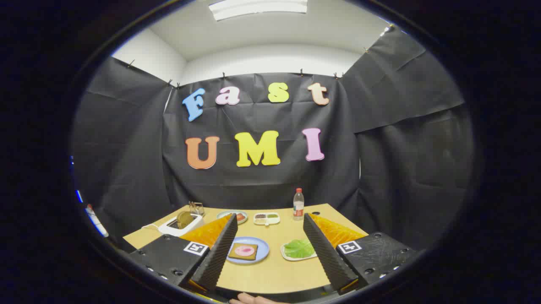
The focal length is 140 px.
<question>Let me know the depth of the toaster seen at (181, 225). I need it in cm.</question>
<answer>Approximately 32.8 centimetres.</answer>
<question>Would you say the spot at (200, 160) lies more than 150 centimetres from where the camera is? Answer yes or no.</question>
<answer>No.</answer>
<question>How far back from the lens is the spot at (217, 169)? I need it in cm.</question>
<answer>Approximately 108.1 centimetres.</answer>
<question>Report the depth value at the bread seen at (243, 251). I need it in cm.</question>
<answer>Approximately 39.4 centimetres.</answer>
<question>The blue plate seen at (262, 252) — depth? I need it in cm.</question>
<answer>Approximately 40.6 centimetres.</answer>
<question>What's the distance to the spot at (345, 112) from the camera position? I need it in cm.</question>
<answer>Approximately 112.7 centimetres.</answer>
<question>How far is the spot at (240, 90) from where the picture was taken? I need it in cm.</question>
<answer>Approximately 116.1 centimetres.</answer>
